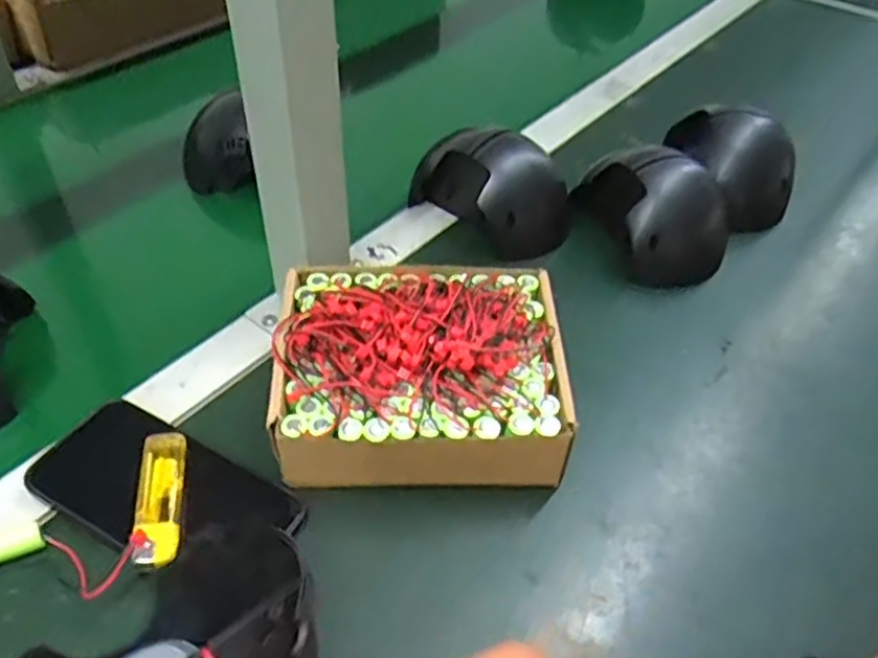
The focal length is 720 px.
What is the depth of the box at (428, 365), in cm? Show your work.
Edge pixels: (269, 390), (572, 390)
Real span: about 17.9 cm
Span in pixels = 572 - 269 = 303 px
Depth = focal length * real span / span in pixels = 720 * 17.9 / 303 = 42.5 cm
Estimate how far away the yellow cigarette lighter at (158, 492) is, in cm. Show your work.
Edge pixels: (170, 432), (151, 567)
Real span: about 7.3 cm
Span in pixels = sqrt((170 - 151)^2 + (567 - 432)^2) = 136 px
Depth = focal length * real span / span in pixels = 720 * 7.3 / 136 = 38.6 cm
